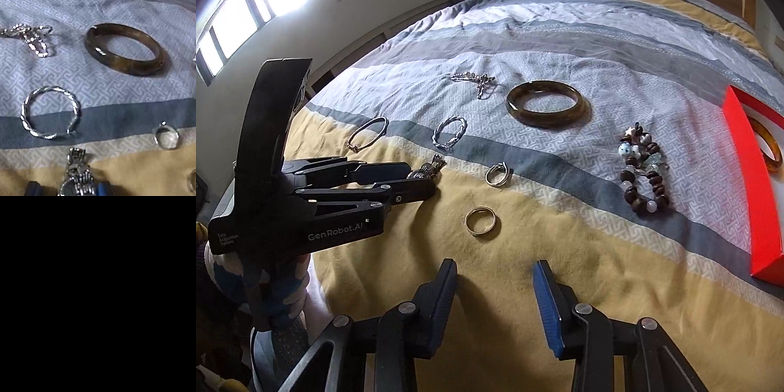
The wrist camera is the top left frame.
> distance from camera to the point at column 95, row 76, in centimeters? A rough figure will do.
16 cm
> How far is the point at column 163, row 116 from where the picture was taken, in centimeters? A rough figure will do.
15 cm
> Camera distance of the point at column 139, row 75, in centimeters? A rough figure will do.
18 cm
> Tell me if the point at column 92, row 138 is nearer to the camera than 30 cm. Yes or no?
yes
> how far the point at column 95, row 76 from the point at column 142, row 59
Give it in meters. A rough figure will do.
0.05 m
